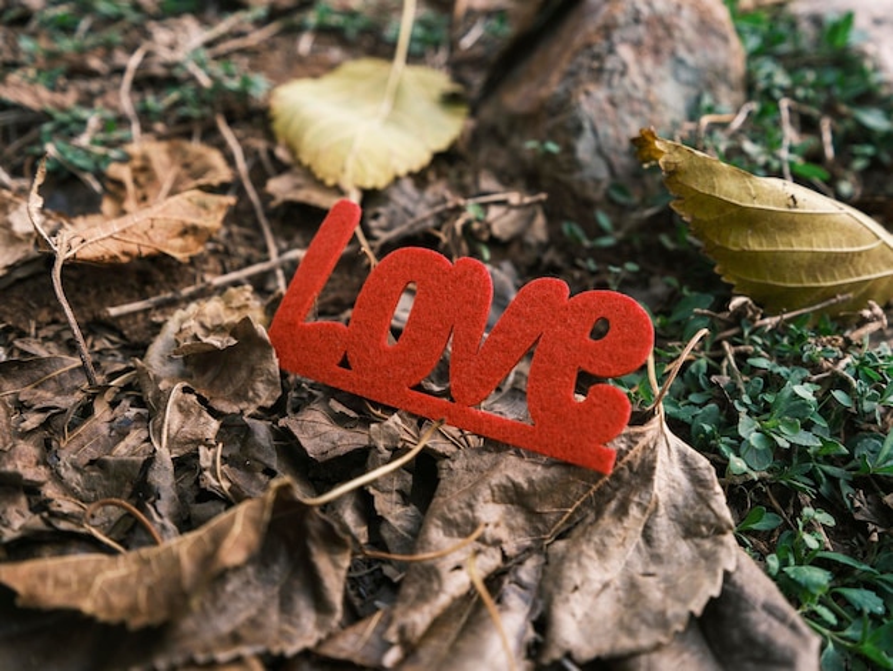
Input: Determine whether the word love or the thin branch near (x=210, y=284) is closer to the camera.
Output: word love
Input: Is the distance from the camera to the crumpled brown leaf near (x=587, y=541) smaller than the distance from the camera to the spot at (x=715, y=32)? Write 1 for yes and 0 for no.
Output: 1
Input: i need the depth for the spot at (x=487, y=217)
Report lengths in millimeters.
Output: 265
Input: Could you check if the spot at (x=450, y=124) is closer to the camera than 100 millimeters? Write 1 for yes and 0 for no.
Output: 0
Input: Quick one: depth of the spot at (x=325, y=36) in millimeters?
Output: 350
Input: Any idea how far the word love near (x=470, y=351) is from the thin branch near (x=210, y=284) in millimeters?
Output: 73
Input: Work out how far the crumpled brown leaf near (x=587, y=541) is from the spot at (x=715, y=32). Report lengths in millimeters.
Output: 156
